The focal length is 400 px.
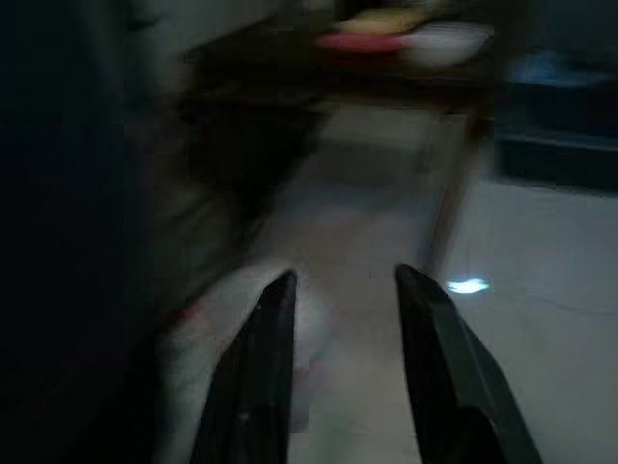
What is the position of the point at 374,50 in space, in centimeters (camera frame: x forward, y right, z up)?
(84.5, 13.2, 39.1)

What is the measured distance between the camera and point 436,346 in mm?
75

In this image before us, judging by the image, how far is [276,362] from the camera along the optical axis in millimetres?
73

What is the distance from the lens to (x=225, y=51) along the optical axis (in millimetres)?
848

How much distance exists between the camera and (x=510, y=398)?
0.067m

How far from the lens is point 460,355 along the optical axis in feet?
0.233

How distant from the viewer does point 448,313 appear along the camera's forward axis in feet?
0.263

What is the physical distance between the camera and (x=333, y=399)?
35.42 inches

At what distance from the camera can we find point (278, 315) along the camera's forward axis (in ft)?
0.274

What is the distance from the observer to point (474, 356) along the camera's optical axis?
7.1cm
